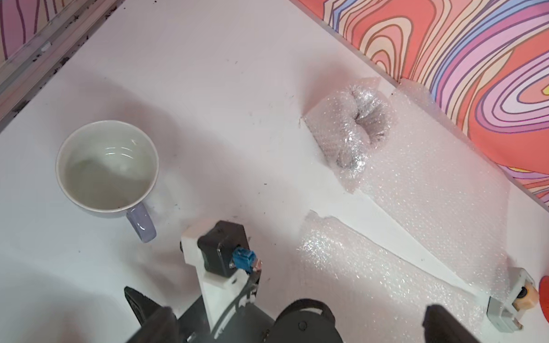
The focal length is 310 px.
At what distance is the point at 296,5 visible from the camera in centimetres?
58.2

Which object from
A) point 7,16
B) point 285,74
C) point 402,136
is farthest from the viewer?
point 402,136

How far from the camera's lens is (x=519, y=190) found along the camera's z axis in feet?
2.389

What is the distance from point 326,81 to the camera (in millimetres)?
555

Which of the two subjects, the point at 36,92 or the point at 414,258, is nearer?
the point at 36,92

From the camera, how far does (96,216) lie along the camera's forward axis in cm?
37.3

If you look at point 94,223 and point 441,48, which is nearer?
point 94,223

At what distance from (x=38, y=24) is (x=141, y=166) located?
210 mm

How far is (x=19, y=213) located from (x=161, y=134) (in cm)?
16.3

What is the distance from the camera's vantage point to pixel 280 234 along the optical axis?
45.5 centimetres

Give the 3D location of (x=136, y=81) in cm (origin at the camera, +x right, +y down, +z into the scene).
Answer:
(-18.4, -11.5, 42.5)

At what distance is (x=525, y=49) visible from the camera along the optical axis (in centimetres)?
50.0

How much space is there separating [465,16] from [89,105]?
60.0 cm

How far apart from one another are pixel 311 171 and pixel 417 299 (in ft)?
0.909

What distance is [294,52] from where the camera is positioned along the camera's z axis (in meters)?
0.539

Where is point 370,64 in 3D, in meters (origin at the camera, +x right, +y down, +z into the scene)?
(0.209, -0.219, 0.636)

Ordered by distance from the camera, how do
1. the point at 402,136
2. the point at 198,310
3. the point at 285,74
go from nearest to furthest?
the point at 198,310, the point at 285,74, the point at 402,136

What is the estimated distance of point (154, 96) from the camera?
429 millimetres

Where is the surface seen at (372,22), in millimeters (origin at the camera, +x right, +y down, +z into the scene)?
(196, -279, 579)

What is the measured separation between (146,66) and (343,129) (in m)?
0.289

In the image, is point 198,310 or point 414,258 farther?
point 414,258

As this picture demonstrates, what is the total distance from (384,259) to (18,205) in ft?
1.630

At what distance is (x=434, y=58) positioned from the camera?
0.585m
